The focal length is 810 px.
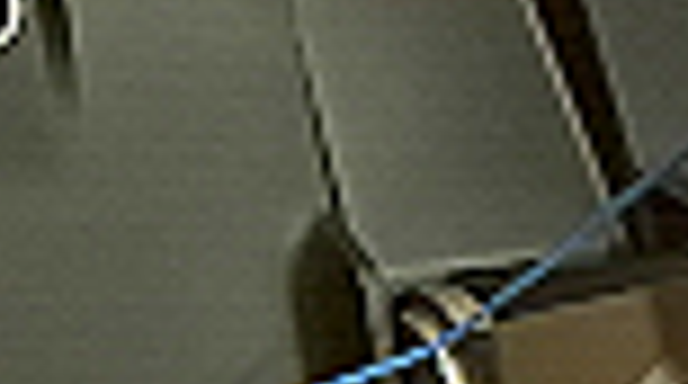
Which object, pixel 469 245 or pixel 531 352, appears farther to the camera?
pixel 469 245

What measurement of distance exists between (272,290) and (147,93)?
12.7 cm

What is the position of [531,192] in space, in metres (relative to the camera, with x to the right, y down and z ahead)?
(0.116, 0.001, 0.516)

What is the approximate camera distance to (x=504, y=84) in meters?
0.541

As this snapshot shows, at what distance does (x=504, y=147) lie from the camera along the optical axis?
523mm

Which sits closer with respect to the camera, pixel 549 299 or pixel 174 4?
pixel 549 299

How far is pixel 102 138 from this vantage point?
1.386ft

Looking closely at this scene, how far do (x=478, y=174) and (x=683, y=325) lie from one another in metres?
0.250

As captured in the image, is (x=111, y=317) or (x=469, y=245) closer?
(x=111, y=317)

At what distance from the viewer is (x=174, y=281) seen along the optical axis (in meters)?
0.404

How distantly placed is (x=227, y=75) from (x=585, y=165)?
23.8 centimetres

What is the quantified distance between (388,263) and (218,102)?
0.429ft

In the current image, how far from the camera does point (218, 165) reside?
0.431 m

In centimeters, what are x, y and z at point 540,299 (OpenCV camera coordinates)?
(9.0, 5.0, 37.7)

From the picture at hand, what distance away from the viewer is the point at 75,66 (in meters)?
0.432

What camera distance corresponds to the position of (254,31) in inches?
18.24

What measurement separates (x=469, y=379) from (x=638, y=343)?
0.262 ft

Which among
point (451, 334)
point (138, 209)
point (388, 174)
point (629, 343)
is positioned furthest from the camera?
point (388, 174)

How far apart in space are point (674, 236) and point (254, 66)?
268 millimetres

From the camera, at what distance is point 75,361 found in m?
0.381

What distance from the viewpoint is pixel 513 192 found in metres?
0.512

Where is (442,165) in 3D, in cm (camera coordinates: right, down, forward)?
(6.0, -1.6, 50.4)

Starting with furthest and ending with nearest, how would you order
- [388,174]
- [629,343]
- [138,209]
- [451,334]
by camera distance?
1. [388,174]
2. [138,209]
3. [451,334]
4. [629,343]
